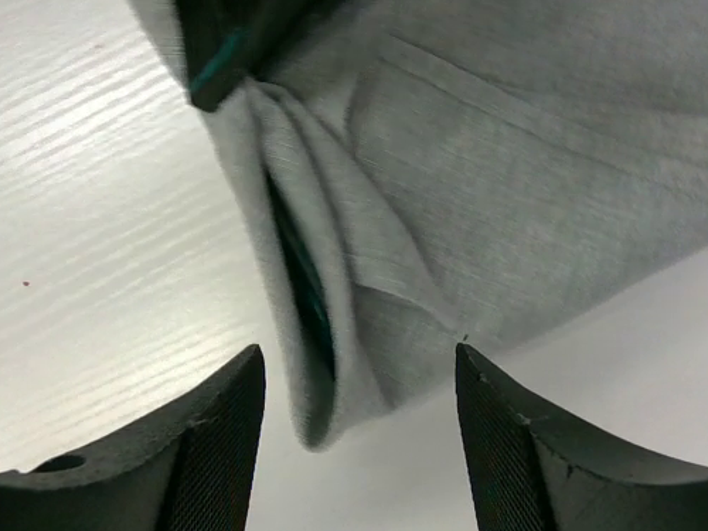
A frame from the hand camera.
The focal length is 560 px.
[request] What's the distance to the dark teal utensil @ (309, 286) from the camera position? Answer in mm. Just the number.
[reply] 213
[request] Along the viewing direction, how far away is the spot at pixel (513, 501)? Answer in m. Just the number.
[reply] 0.092
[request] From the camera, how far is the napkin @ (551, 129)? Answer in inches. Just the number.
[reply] 8.9
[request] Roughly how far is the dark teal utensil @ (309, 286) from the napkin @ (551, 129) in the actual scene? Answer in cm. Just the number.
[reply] 11.7
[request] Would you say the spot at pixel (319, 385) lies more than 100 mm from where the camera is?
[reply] yes
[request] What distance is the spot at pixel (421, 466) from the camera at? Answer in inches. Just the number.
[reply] 9.3
